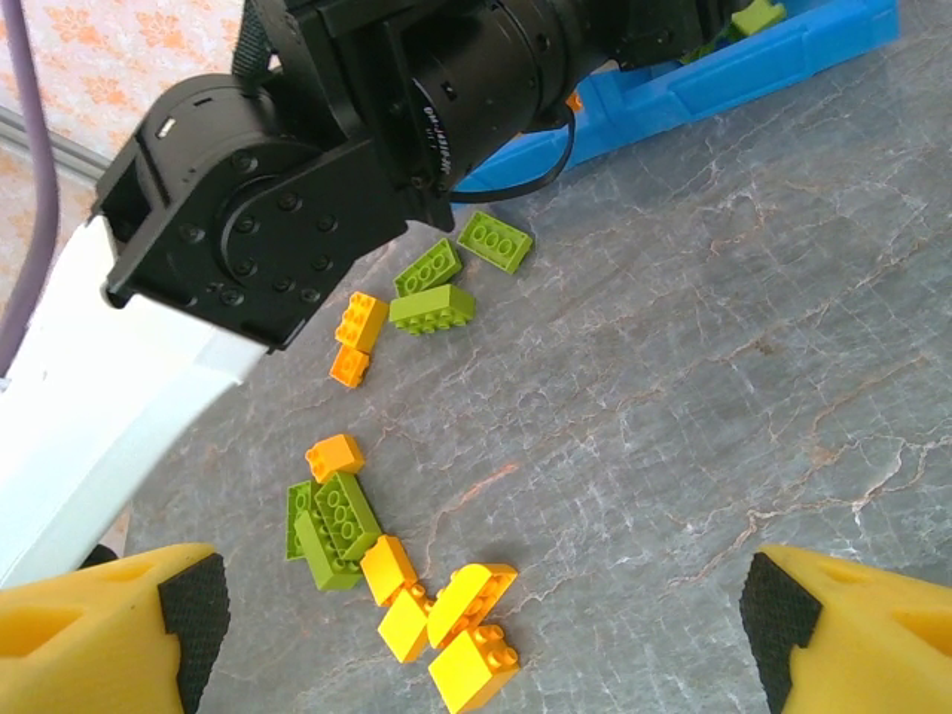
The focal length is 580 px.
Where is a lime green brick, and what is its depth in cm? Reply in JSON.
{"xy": [441, 308], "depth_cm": 44.7}
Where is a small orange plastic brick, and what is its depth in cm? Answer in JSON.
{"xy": [359, 330], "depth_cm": 51.5}
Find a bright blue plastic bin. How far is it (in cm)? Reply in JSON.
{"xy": [635, 104], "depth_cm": 35.9}
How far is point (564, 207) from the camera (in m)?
0.440
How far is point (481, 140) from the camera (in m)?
0.195
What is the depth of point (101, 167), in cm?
84.7
